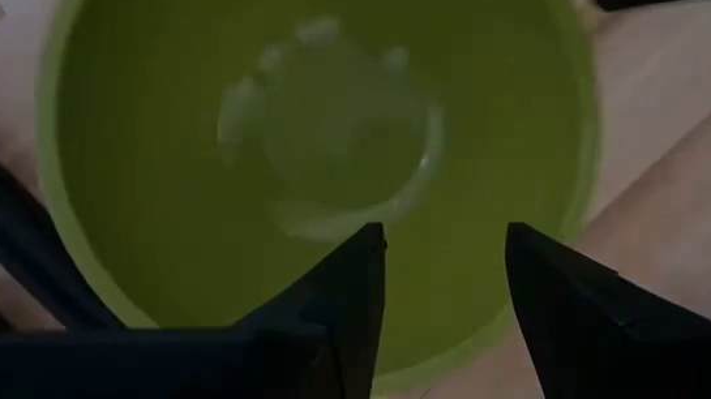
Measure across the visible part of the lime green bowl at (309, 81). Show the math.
Real size ≈ 20.1 cm
Edges: (41, 161), (595, 161)
Size in the image = 595 − 41 = 554 px
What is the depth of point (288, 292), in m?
0.067
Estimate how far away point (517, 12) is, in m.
0.164
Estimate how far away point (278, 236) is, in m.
0.210
